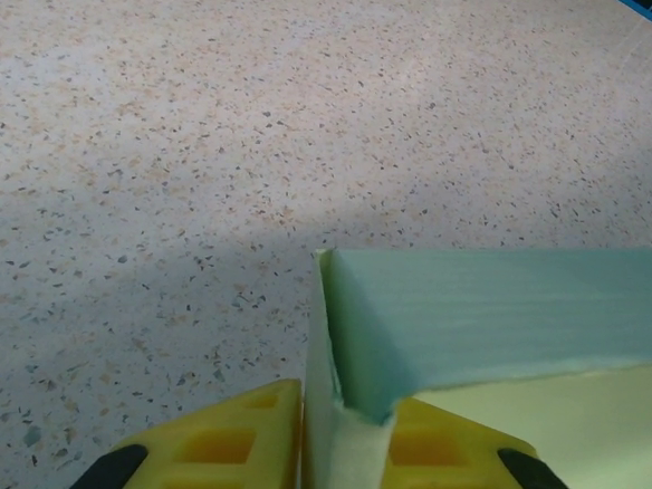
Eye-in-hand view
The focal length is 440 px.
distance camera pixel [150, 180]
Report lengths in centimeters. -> about 18.4 cm
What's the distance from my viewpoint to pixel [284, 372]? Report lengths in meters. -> about 0.151 m
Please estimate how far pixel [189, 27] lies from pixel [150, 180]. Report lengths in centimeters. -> about 12.6 cm
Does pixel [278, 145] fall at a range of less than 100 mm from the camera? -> no
